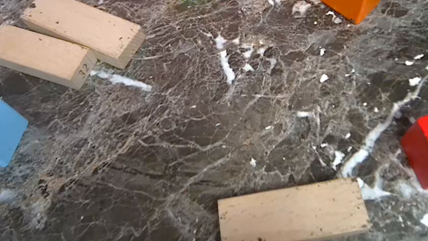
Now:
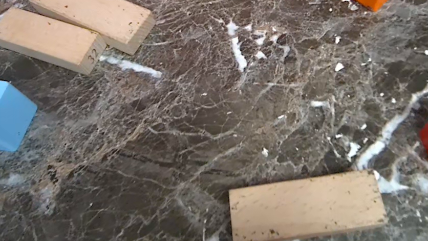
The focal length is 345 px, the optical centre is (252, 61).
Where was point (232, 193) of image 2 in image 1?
[221, 203]
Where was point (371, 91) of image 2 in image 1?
[355, 100]
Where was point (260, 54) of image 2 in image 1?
[247, 67]
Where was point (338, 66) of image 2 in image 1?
[323, 78]
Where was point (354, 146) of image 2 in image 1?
[338, 155]
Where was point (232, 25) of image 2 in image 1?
[220, 39]
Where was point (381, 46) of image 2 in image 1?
[363, 58]
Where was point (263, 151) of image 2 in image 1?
[251, 161]
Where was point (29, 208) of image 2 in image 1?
[20, 223]
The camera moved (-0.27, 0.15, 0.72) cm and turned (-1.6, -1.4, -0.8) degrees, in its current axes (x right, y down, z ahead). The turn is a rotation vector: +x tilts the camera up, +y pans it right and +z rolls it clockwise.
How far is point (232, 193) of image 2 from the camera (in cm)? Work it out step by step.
In image 1: (221, 203)
Lens distortion: small, but non-square pixels can throw off triangulation
Estimated depth ≈ 17.5 cm
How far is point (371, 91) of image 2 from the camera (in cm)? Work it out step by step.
In image 1: (355, 100)
Lens distortion: small
Without the rotation = (355, 100) rotated by (1.6, 1.4, 0.8) degrees = (363, 92)
Parallax in x = 363 − 371 = -8 px, too small to triangulate
Estimated depth ≈ 21.5 cm
